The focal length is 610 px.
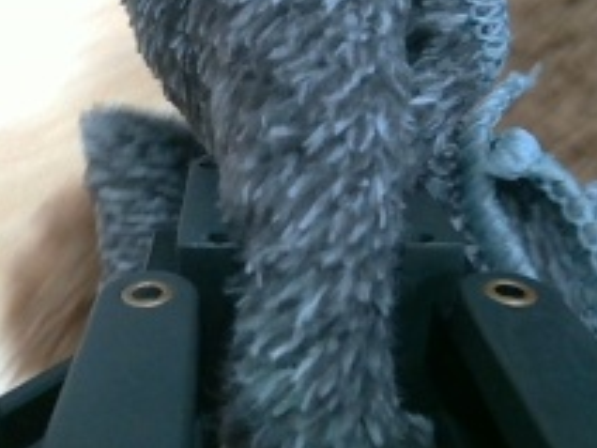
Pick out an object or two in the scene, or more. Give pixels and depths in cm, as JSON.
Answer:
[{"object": "cloth", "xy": [322, 156], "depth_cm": 8.0}]

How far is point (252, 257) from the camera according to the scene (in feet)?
0.267

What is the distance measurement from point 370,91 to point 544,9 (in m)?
0.165

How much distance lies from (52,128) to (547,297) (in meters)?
0.223

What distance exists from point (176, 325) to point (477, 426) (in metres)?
0.037

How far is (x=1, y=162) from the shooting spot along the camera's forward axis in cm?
23.6

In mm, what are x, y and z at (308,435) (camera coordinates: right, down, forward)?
(1, 25, 73)

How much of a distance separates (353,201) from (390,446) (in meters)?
0.030

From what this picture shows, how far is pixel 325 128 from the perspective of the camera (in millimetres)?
80

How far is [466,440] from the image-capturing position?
0.244 feet

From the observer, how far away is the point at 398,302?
0.084 meters

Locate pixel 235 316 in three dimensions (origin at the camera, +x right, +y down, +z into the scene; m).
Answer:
(-0.009, 0.013, 0.083)

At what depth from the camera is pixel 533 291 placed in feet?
0.259

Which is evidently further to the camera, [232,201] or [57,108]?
[57,108]

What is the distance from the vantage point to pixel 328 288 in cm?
7.7

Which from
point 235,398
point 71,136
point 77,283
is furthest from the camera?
point 71,136

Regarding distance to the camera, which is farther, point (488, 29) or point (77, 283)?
point (77, 283)

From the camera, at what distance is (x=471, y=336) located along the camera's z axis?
7.3 centimetres
